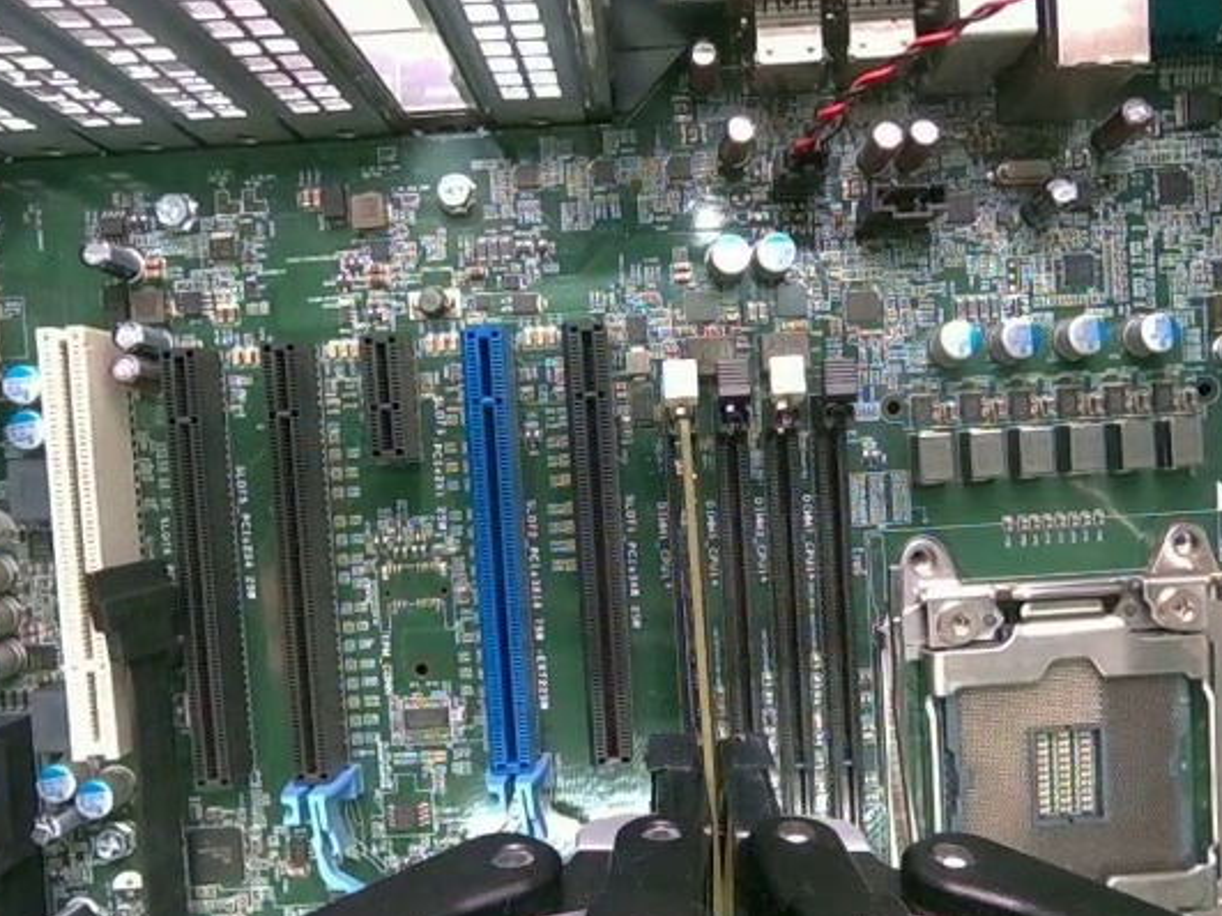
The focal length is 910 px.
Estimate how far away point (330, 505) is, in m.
0.192
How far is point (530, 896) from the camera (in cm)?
9.4
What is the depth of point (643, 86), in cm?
18.7
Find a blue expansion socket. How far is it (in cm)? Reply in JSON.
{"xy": [491, 422], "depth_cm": 18.5}
